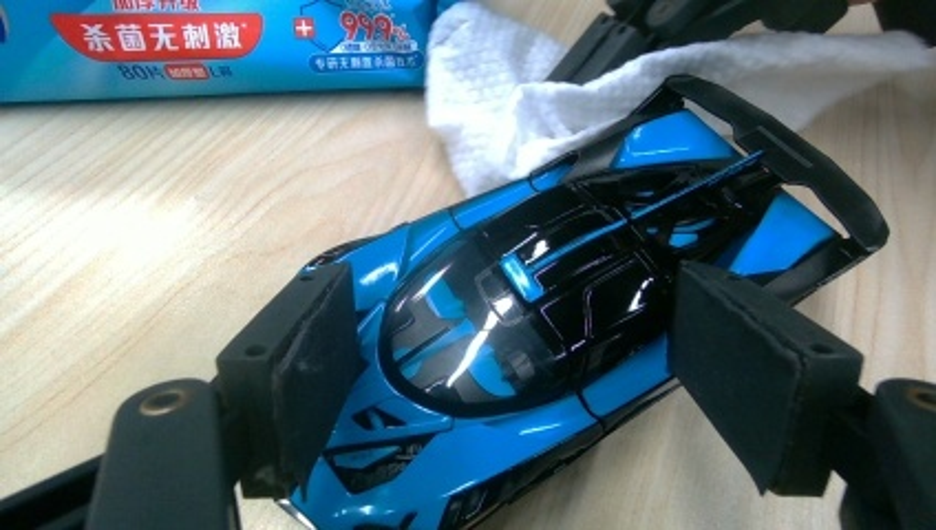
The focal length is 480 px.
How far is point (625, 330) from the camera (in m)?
0.098
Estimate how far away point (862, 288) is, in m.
0.140
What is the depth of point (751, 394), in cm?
6.7
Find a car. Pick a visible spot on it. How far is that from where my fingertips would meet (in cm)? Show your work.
Where the fingertips would meet: pixel (509, 297), depth ≈ 11.4 cm
Car: pixel (515, 288), depth ≈ 10.0 cm
Ahead = object depth - fingertip depth = 10.0 - 11.4 = -1.4 cm
Right of the fingertips ≈ 0.0 cm
Down from the fingertips ≈ -0.3 cm
Distance = √(ahead² + right² + down²) = √((-1.4)² + 0.0² + (-0.3)²) = 1.4 cm
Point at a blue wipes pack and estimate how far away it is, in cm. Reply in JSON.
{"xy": [87, 49], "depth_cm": 15.3}
